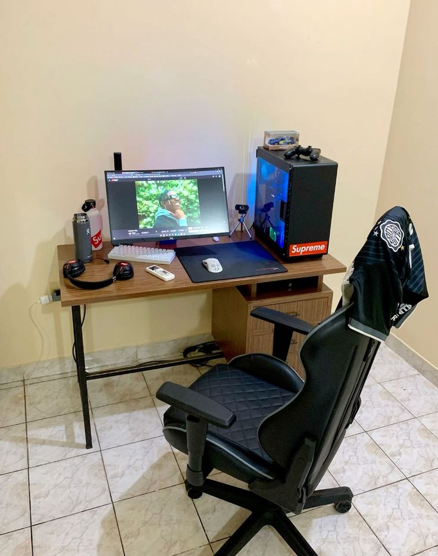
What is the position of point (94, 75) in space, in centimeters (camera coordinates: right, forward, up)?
(-54, 212, 88)

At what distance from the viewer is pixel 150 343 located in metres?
2.74

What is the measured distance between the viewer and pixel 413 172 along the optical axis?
2.63m

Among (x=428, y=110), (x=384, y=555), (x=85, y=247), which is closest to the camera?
(x=384, y=555)

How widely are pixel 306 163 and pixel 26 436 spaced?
174 cm

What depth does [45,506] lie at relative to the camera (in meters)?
1.90

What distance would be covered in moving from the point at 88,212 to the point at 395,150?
1.69 meters

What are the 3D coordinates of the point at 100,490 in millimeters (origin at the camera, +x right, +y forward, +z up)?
(-476, 1974, -855)

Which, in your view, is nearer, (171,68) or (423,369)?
(171,68)

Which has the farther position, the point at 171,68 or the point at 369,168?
the point at 369,168

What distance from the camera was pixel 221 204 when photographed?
7.68 ft

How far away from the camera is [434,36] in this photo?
2.38m

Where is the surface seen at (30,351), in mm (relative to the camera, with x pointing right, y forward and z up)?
(-979, 2545, -382)

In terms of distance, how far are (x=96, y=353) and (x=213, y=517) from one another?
3.72ft

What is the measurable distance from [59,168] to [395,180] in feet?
5.86

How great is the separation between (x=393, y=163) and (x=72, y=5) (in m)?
1.79

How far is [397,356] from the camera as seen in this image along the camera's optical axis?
9.52 ft

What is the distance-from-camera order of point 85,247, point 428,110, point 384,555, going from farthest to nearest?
point 428,110 > point 85,247 > point 384,555

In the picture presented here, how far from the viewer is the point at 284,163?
210 cm

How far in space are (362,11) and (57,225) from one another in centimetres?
180

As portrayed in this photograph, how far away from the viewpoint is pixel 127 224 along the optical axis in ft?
7.25

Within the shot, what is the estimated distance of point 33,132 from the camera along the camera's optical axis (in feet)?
6.98
